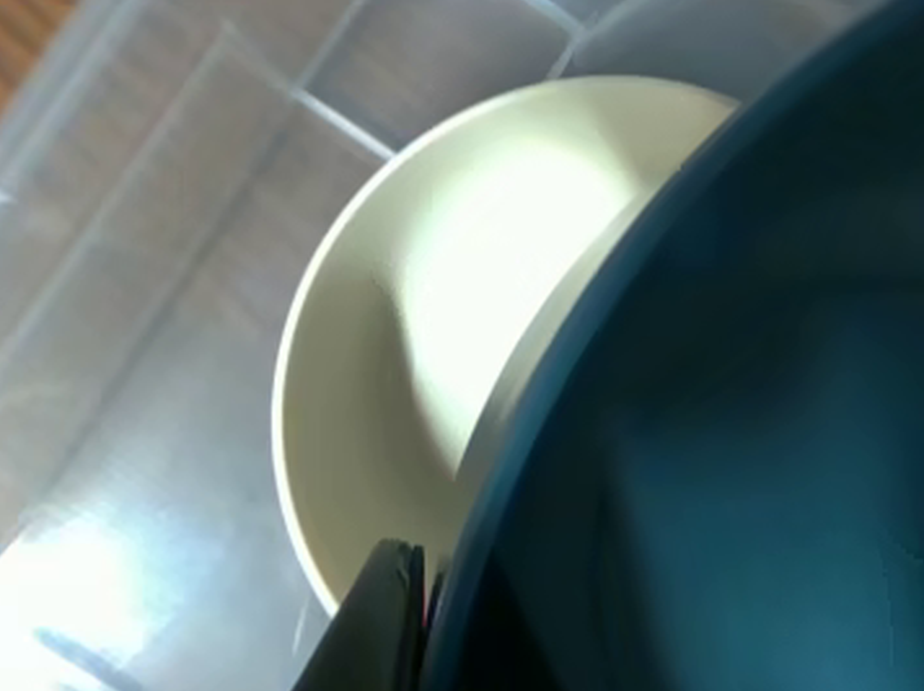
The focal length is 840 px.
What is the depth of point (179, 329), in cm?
28.1
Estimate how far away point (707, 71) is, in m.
0.292
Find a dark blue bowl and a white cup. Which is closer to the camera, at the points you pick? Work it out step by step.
Dark blue bowl: pixel (860, 542), depth ≈ 13.4 cm
White cup: pixel (474, 218), depth ≈ 22.8 cm
Depths: 13.4 < 22.8
Answer: dark blue bowl
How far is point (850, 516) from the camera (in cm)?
13.3
